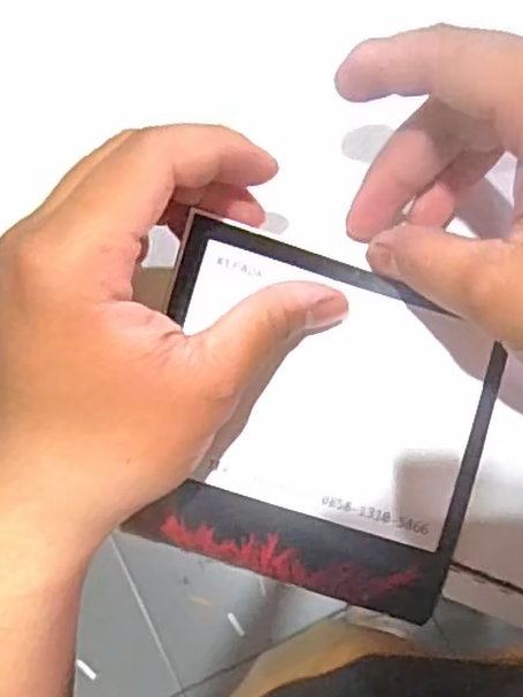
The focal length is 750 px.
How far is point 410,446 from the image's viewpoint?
0.220m

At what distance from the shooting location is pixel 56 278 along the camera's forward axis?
0.576 feet

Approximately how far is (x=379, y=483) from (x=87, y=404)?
89 mm

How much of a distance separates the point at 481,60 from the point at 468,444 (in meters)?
0.103

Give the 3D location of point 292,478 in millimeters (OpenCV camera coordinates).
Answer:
(9, 39, 222)

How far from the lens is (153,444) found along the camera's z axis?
18.9 centimetres

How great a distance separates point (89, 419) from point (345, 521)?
83 millimetres

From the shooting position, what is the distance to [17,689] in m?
0.198

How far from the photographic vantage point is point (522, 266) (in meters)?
0.173

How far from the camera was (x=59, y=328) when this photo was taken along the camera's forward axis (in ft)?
0.585

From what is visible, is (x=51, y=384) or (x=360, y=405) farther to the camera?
(x=360, y=405)

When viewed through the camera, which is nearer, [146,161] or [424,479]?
[146,161]

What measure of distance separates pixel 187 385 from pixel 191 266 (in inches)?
1.85

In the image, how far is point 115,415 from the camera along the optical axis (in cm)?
18.4

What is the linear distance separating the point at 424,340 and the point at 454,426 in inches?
1.10

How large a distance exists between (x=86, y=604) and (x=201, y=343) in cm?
110.4

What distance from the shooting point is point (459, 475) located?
217 mm

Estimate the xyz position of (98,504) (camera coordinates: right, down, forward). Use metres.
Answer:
(-0.041, 0.040, 0.188)

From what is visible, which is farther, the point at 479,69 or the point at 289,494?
the point at 289,494

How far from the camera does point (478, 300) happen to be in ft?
0.594

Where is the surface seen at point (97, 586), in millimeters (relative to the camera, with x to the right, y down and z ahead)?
(-266, 385, 1189)
